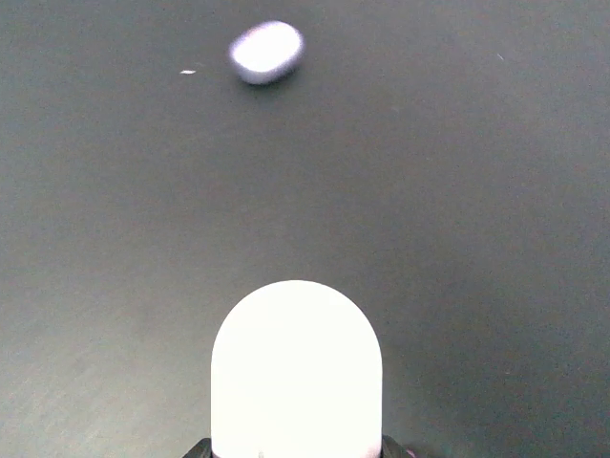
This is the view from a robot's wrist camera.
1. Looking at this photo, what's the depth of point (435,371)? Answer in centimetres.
Depth: 27.0 cm.
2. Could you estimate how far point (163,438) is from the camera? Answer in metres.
Estimated at 0.248 m.
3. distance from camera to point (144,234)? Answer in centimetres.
30.1 cm from the camera.
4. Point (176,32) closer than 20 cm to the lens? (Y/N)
N.
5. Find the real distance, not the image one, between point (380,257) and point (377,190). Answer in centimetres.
Estimated: 5.4 cm.
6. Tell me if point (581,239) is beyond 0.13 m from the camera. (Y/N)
Y.
